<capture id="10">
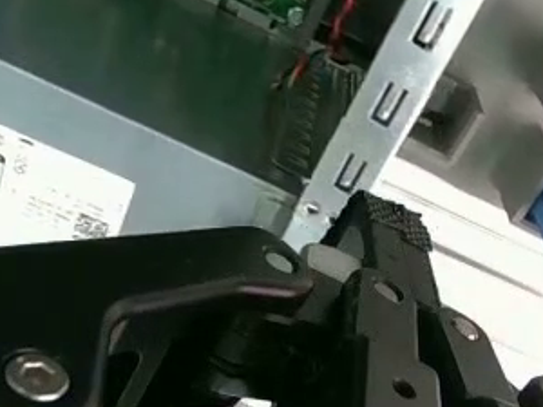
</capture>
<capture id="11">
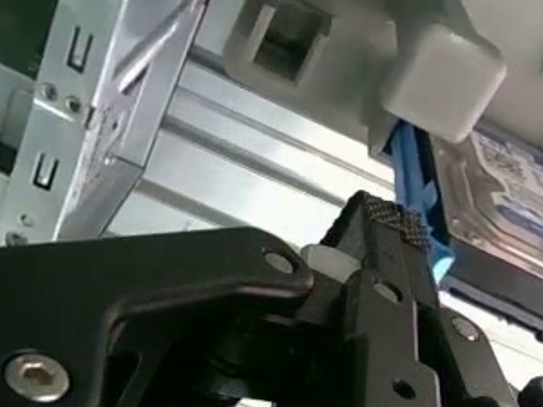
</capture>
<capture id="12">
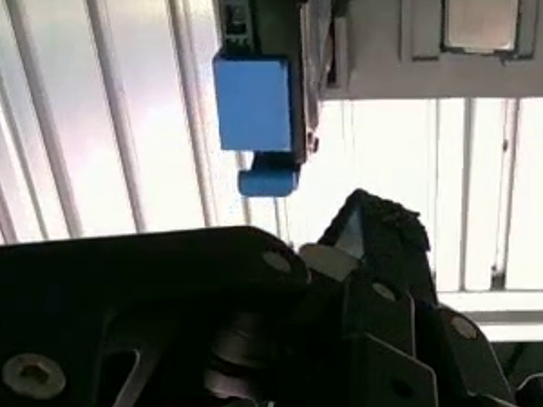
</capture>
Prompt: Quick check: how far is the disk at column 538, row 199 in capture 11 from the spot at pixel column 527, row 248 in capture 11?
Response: 5.7 centimetres

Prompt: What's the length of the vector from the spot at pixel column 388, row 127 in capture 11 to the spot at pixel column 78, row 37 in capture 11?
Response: 16.9 centimetres

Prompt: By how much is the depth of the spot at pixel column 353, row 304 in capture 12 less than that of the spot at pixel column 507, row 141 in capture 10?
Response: 24.9 centimetres

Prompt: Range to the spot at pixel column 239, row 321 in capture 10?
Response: 10.6 centimetres

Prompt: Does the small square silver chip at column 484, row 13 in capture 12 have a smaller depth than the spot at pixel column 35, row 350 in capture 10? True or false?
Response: false

